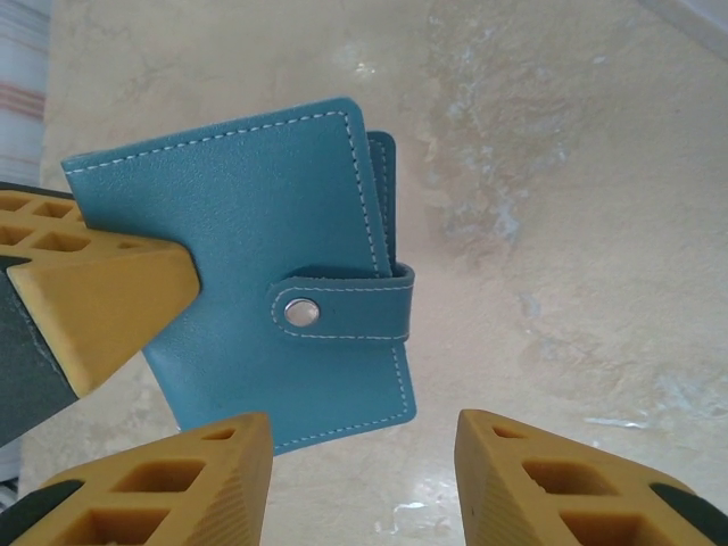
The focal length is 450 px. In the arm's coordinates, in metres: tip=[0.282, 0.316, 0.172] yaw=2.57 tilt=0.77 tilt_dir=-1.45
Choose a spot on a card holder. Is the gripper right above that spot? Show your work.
Card holder: at (279, 199)
Where the gripper would land: (530, 363)
Error right in the picture ≈ -0.026 m
Error up in the picture ≈ 0.053 m
Picture right, in the arm's axes = (cos(yaw), sin(yaw)) = (cos(2.57), sin(2.57)) = (-0.841, 0.541)
Picture up, in the arm's axes = (-sin(yaw), cos(yaw)) = (-0.541, -0.841)
Move = error right * picture right + error up * picture up = -0.026 * (-0.841, 0.541) + 0.053 * (-0.541, -0.841) = (-0.007, -0.059) m
New position = tip + move = (0.282, 0.316) + (-0.007, -0.059) = (0.275, 0.257) m
Length of the move = sqrt((-0.007)^2 + (-0.059)^2) = 0.059 m
Lined up (within 0.02 m)? 0.059 >= 0.02, so no
